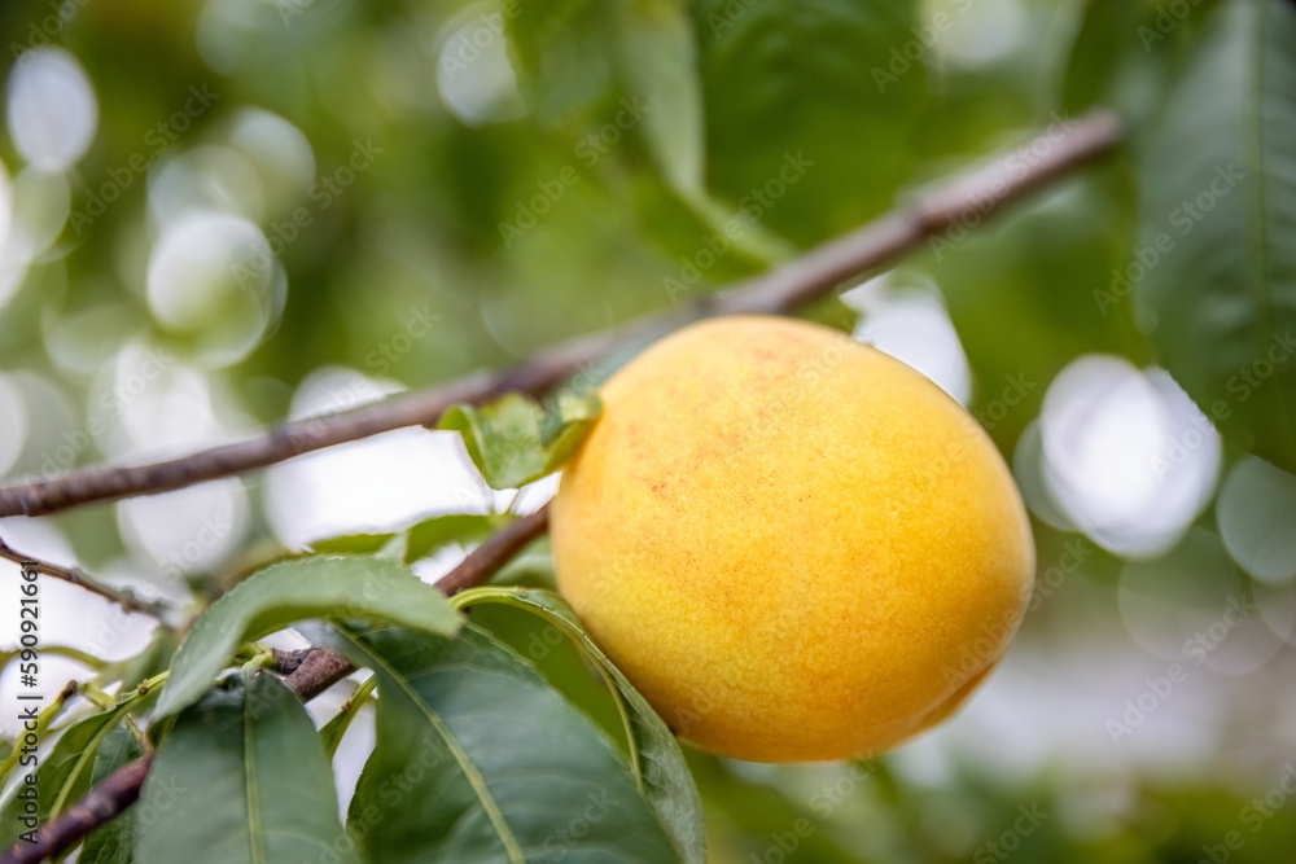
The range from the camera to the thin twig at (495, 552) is 219 millimetres.
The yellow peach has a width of 68 millimetres.
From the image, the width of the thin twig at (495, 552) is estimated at 6 millimetres.
